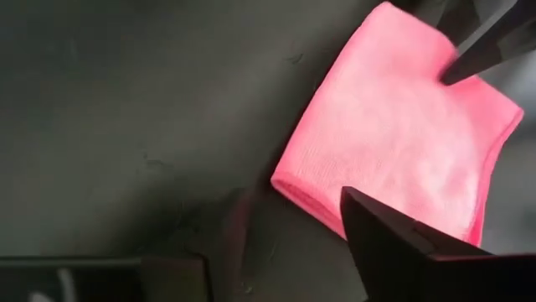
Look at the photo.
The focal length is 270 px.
how far sideways is the pink towel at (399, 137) from the tool tip
[centimetres] Answer in JSON. Positive means left.
Answer: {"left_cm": -6.6}
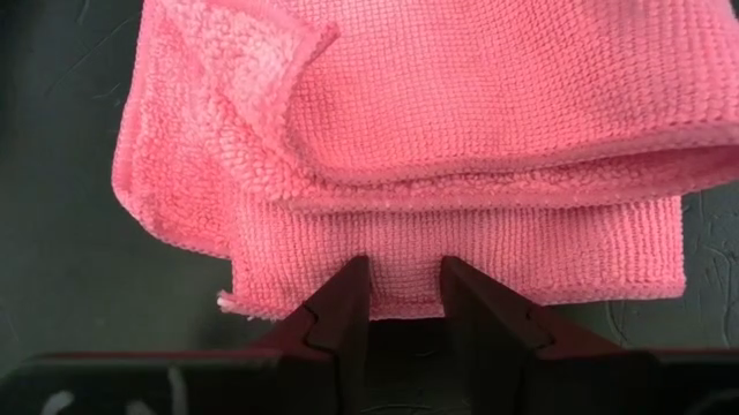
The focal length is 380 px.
how far sideways is the pink towel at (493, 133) from the tool tip
[centimetres] Answer in JSON. Use signs: + is left.
Answer: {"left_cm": -2.0}
